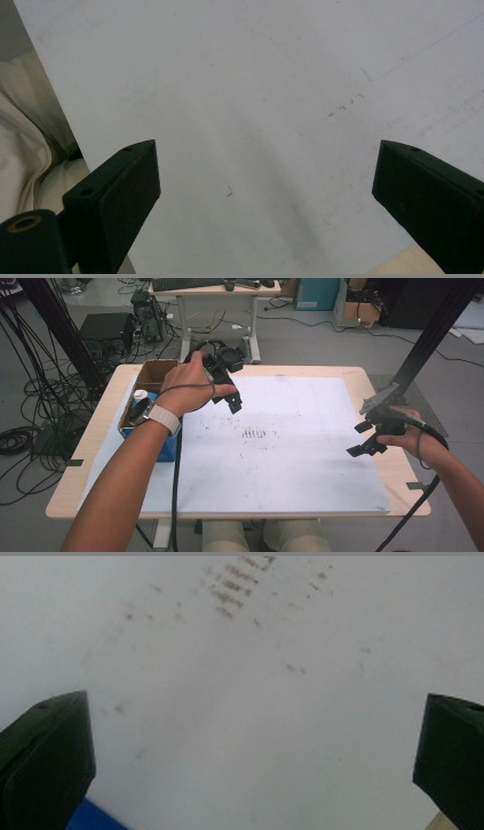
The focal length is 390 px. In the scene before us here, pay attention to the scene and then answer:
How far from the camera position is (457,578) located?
0.318 meters

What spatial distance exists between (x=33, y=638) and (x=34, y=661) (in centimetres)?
2.0

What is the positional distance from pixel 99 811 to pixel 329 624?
0.252 metres

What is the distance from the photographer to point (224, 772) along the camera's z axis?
33.1cm

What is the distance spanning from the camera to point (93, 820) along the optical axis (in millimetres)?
311

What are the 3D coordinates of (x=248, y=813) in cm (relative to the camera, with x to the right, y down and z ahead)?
(0.5, 10.2, 33.3)

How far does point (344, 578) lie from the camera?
1.044ft

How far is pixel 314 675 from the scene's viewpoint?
324 mm

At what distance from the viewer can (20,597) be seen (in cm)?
32.2

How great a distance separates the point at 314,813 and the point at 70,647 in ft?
0.828

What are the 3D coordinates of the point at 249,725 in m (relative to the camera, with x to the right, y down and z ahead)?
(0.006, 0.028, 0.327)

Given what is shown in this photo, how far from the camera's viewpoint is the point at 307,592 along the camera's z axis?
0.319 meters

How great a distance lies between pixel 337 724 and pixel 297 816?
85mm

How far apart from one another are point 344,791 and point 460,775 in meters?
0.259

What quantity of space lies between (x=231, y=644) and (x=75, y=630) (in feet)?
0.445

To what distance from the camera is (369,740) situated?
0.328m

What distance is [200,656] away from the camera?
0.323m

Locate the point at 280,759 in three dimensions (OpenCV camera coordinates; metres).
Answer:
(0.031, 0.056, 0.329)
